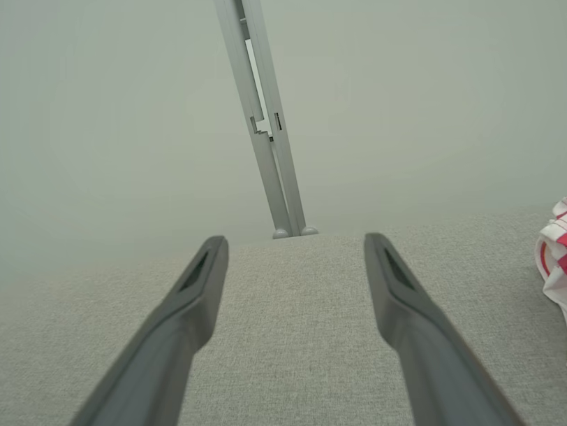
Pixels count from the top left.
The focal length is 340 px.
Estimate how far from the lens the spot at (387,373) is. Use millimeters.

246 millimeters from the camera.

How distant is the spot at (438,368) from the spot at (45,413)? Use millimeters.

Estimated: 344 millimeters.

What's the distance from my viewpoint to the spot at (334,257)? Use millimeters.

The camera is 406 millimeters from the spot at (334,257).

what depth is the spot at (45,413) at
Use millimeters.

Approximately 280 millimeters.

